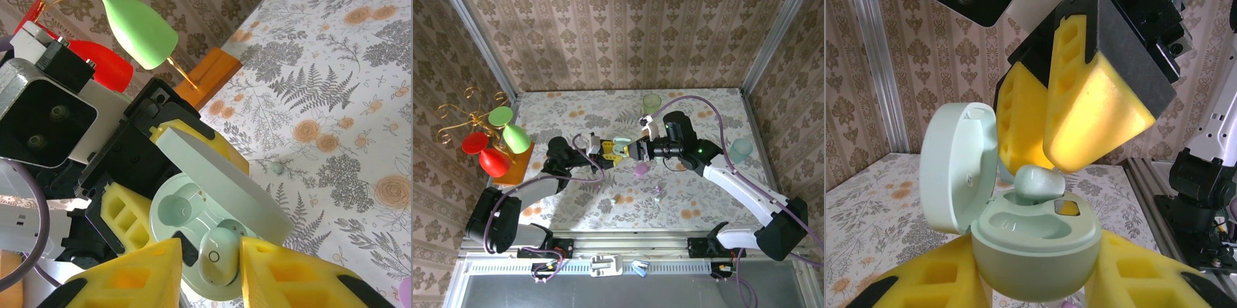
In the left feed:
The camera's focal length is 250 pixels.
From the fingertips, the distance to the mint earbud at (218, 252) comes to 0.4 cm.
